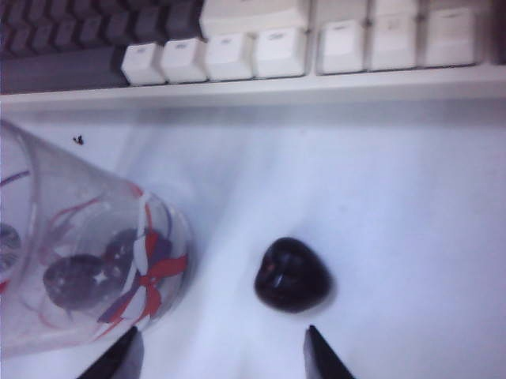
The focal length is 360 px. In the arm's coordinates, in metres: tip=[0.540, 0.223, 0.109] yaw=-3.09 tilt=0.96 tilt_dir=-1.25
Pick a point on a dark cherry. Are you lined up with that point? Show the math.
Dark cherry: at (292, 282)
Where the gripper would land, going straight down: (294, 327)
Error right in the picture ≈ 0.006 m
Error up in the picture ≈ 0.016 m
Picture right, in the arm's axes = (cos(yaw), sin(yaw)) = (cos(-3.09), sin(-3.09)) = (-0.999, -0.052)
Picture up, in the arm's axes = (-sin(yaw), cos(yaw)) = (0.052, -0.999)
Move = error right × picture right + error up × picture up = 0.006 × (-0.999, -0.052) + 0.016 × (0.052, -0.999) = (-0.005, -0.016) m
New position = tip + move = (0.540, 0.223) + (-0.005, -0.016) = (0.535, 0.207) m
Distance to move = √((-0.005)² + (-0.016)²) = 0.017 m
Lined up (within 0.02 m)? 0.017 < 0.02, so yes
